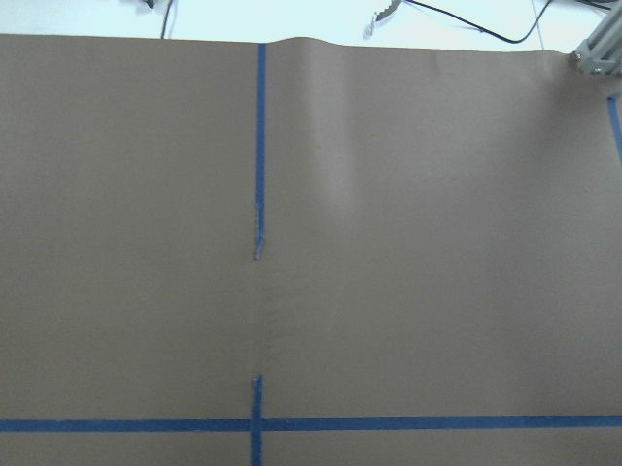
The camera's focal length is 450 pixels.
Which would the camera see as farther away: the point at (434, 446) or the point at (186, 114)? The point at (186, 114)
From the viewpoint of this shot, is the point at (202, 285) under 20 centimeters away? No
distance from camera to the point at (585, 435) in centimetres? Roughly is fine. About 40 centimeters
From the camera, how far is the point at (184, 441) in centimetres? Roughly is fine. About 37 centimeters
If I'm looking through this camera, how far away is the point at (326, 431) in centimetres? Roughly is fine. About 38 centimeters
